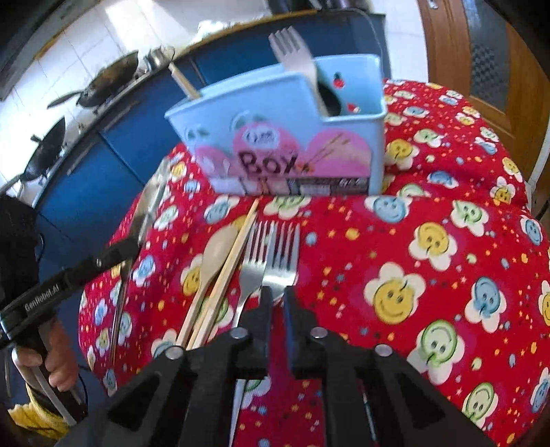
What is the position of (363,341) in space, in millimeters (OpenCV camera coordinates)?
(52, 61, 106)

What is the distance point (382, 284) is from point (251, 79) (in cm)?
20.8

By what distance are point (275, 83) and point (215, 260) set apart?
5.59 inches

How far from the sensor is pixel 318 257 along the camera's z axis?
5.72 inches

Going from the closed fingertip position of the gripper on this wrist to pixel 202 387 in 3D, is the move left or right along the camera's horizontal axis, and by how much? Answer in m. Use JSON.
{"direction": "left", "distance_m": 0.023}

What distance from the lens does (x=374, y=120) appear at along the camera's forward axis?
0.113m

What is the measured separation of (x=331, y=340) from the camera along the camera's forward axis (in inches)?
2.93

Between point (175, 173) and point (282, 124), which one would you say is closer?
point (282, 124)

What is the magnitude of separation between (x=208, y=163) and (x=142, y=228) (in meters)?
0.091

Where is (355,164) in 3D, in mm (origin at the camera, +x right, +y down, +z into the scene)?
(61, -57, 147)

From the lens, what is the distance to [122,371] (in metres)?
0.143

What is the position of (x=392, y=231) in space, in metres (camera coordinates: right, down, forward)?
(0.085, -0.005, 0.137)

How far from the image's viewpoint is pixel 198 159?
19.4 cm

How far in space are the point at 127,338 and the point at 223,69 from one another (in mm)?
793

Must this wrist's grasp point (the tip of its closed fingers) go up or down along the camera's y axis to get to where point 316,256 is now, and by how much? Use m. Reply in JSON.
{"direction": "up", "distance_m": 0.024}

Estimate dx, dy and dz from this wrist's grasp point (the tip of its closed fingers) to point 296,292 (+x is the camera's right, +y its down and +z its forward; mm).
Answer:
(13, -1, 8)

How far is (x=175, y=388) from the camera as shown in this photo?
5.1 cm

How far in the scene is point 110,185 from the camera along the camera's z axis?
0.549 meters

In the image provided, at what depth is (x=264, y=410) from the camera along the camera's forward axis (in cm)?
9.9

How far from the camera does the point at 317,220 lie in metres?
0.164

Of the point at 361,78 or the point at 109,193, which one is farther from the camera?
the point at 109,193

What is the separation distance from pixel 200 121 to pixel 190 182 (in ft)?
0.507

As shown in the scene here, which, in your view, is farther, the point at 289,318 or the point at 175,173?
the point at 175,173

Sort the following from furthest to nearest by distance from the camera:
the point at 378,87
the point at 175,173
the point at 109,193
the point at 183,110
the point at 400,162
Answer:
the point at 109,193, the point at 175,173, the point at 400,162, the point at 183,110, the point at 378,87

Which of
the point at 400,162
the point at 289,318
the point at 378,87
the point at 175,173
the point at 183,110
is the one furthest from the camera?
the point at 175,173

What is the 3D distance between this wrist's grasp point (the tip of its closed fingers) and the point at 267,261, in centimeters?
3.5

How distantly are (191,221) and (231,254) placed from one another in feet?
0.268
